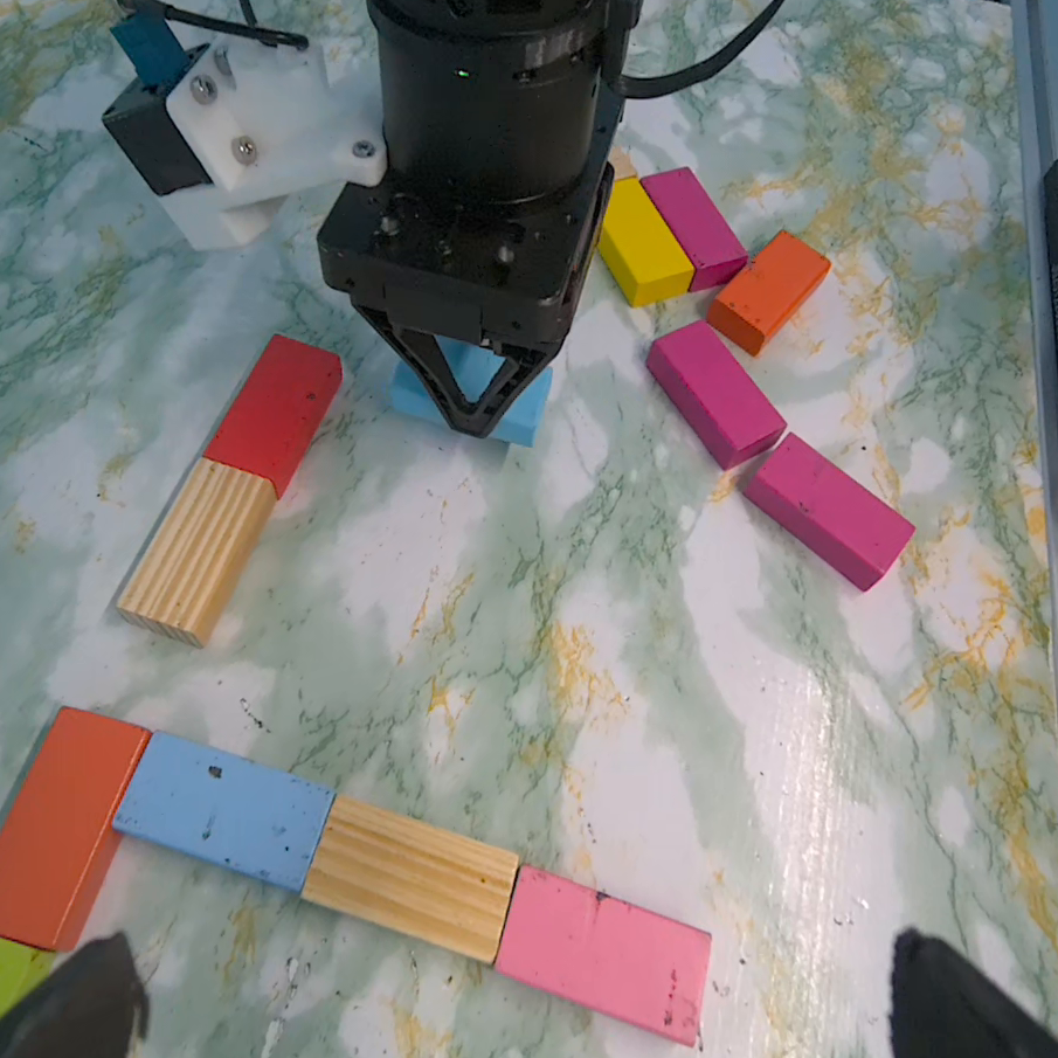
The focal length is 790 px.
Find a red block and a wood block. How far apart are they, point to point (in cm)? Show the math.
Red block: at (272, 410), depth ≈ 30.4 cm
Wood block: at (198, 551), depth ≈ 27.4 cm
Gap in the image plane ≈ 5.3 cm
Depth gap = 30.4 − 27.4 = 3.0 cm
Total distance = √(gap in the image plane² + depth gap²) = √(5.3² + 3.0²) = 6.1 cm
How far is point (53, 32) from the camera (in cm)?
41.6
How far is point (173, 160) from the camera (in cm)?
23.5
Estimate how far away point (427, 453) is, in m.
0.320
